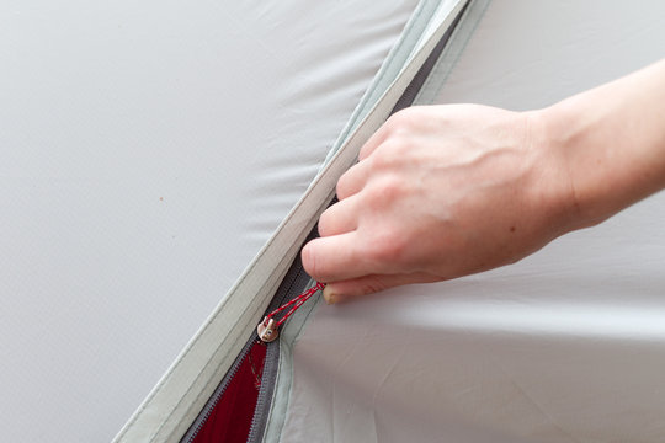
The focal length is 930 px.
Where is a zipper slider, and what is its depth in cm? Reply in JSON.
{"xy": [272, 325], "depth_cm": 35.0}
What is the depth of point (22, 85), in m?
0.33
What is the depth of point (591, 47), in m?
0.36
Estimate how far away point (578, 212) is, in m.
0.30
